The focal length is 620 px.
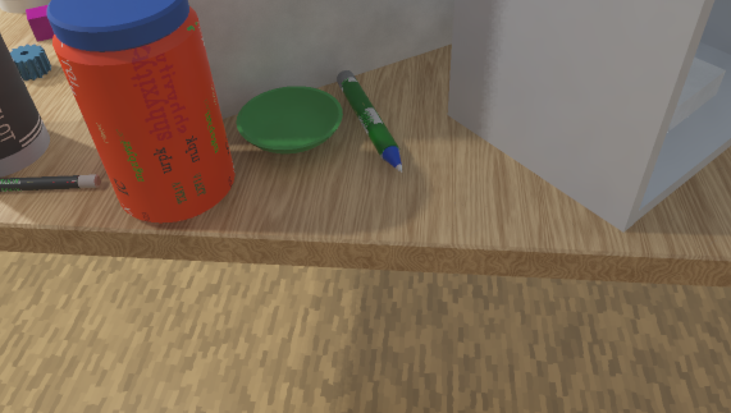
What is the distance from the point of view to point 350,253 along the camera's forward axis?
1.374 feet

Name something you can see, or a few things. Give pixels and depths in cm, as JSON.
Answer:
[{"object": "jar", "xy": [145, 91], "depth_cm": 34.9}, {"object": "pen", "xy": [8, 184], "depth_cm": 45.1}, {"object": "marker", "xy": [370, 119], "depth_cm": 47.7}]

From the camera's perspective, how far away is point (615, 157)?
0.38m

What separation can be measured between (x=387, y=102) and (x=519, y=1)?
0.16m

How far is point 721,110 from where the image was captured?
18.67 inches

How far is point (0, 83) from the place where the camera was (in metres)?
0.43

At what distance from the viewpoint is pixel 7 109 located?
445 millimetres

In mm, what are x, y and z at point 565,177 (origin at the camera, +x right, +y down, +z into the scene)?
(139, -20, 425)

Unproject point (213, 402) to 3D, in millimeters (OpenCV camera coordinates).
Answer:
(-302, 389, 1285)

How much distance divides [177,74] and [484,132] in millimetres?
232

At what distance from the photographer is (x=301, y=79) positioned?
0.52 metres

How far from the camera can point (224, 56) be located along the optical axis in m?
0.47

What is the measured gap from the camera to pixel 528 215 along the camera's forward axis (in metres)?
0.42

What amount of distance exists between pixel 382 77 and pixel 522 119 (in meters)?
0.16
